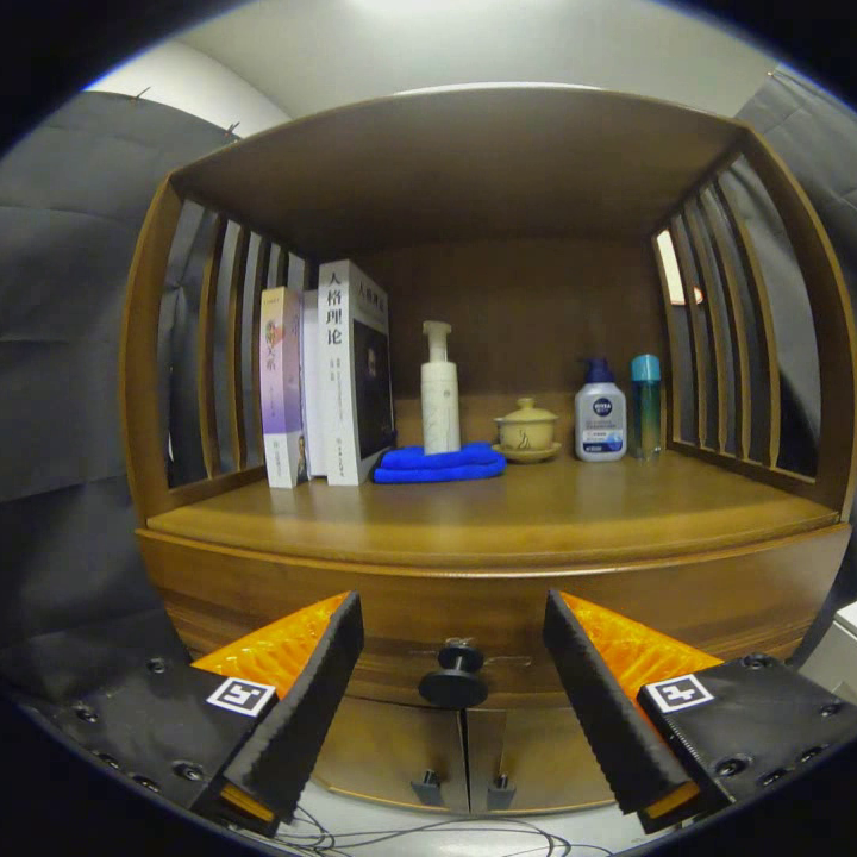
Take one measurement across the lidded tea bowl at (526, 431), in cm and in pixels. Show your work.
Actual span ~ 7.1 cm
Edges: (498, 432), (558, 429)
Span in the image = sqrt((558 - 498)**2 + (432 - 429)**2) = 60 px
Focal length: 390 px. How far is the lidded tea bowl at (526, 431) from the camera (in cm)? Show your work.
Distance from the camera = focal length * actual span / span in the image = 390 * 7.1 / 60 = 46.1 cm
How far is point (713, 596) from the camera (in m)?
0.17
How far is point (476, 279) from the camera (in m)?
0.52
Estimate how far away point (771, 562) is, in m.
0.17
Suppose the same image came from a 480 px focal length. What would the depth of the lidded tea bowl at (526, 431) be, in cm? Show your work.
Distance from the camera = focal length * actual span / span in the image = 480 * 7.1 / 60 = 56.8 cm
